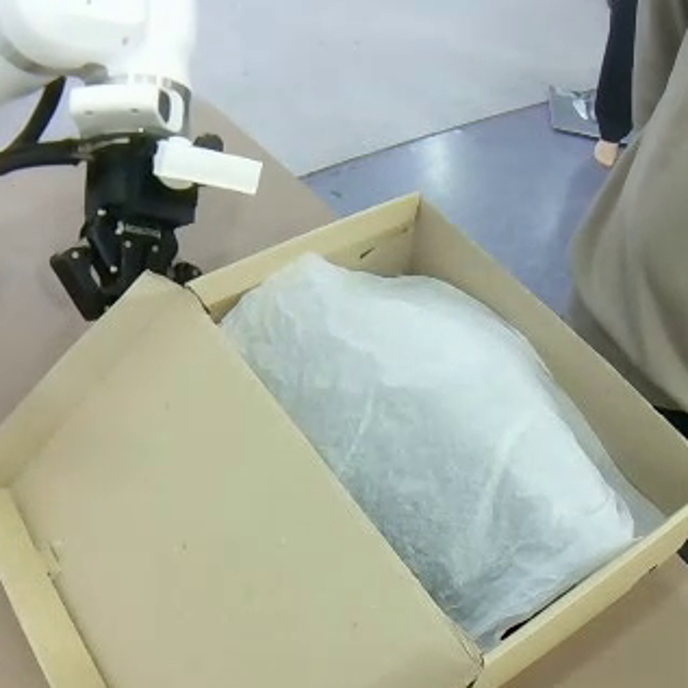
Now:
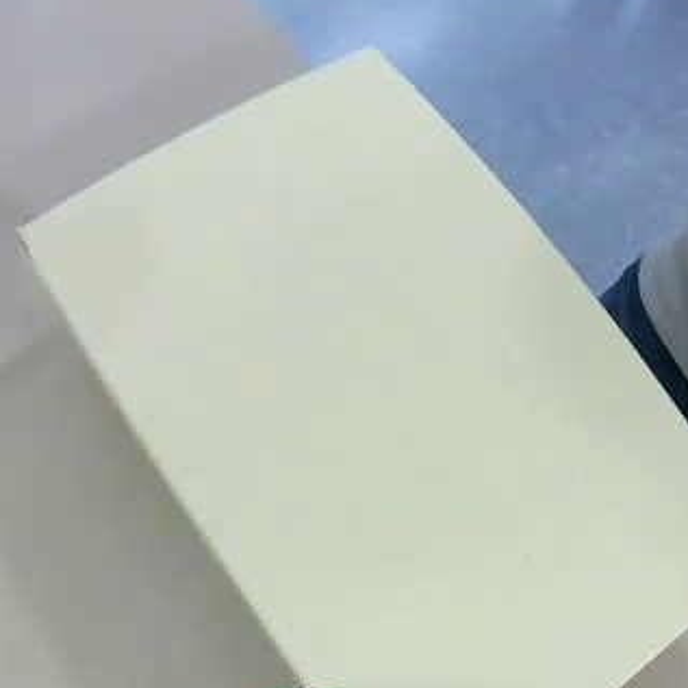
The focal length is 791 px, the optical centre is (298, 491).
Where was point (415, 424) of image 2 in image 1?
[514, 387]
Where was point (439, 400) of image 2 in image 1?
[529, 373]
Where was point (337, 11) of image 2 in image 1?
hidden
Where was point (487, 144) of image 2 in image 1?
hidden
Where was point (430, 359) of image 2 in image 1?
[521, 350]
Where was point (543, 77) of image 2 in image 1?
[561, 299]
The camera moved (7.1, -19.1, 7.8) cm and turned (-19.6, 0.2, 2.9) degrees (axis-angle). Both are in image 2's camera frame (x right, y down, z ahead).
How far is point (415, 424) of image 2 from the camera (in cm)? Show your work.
Match in image 1: (514, 387)
Lens distortion: small
Corrected for the turn = (514, 387) rotated by (19.6, -0.2, -2.9) degrees = (522, 74)
Parallax in y = 74 − 424 = -350 px
Pixels from centre = 74 − 491 = -417 px
Depth = (focal length × move down − pixels from centre × move ahead) / parallax = (791 × (-19.1) − (-417) × 7.8) / (-350) = (-15108.1 − (-3252.6)) / (-350) = -11855.5 / (-350) = 33.9 cm
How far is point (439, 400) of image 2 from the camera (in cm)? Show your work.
Match in image 1: (529, 373)
Lens distortion: too large to triangulate
Depth by eye ≈ 33.4 cm
